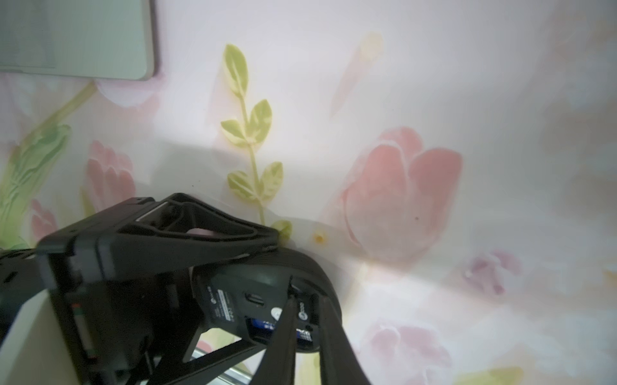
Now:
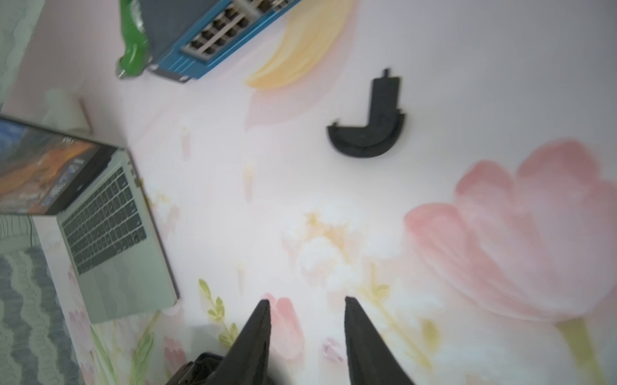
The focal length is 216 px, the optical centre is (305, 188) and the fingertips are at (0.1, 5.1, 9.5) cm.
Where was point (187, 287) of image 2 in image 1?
[189, 58]
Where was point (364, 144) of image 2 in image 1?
out of view
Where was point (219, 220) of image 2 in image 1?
out of view
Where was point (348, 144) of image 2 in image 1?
out of view
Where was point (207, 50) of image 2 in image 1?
out of view
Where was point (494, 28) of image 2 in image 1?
out of view
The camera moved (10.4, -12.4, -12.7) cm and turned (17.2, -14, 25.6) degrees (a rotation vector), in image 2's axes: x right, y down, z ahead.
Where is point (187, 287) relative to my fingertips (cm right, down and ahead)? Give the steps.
Same point in image 1: (189, 58)
Lens distortion: small, but non-square pixels can throw off triangulation
Estimated depth ~ 28.7 cm
Right of the camera ~ -15.6 cm
Down from the camera ~ 12.4 cm
Offset = (right, down, depth) - fingertips = (-15.6, 12.4, 28.7) - (0.1, 5.1, 9.5) = (-15.7, 7.3, 19.2) cm
Between the fingers? no
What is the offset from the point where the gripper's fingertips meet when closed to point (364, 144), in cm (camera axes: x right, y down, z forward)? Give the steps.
Same point in image 1: out of view, so can't triangulate
Estimated depth ~ 16.1 cm
Right of the camera ~ 4.4 cm
Down from the camera ~ -3.1 cm
Offset = (right, down, depth) - fingertips = (4.4, -3.1, 16.1) - (0.1, 5.1, 9.5) = (4.3, -8.2, 6.6) cm
Between the fingers? no
